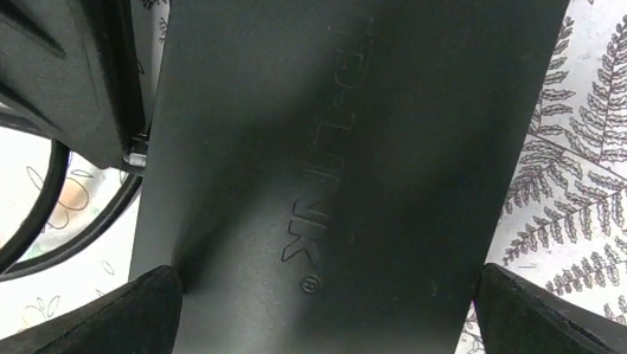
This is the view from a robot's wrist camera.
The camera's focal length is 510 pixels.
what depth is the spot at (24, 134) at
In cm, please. approx. 17.7 centimeters
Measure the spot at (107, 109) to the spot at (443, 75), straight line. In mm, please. approx. 92 millimeters
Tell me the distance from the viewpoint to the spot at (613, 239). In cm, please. approx. 15.9 centimeters
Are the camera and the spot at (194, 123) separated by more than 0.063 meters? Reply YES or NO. YES
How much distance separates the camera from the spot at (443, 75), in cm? approx. 13.5 centimeters
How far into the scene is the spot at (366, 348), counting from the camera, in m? approx. 0.147 meters
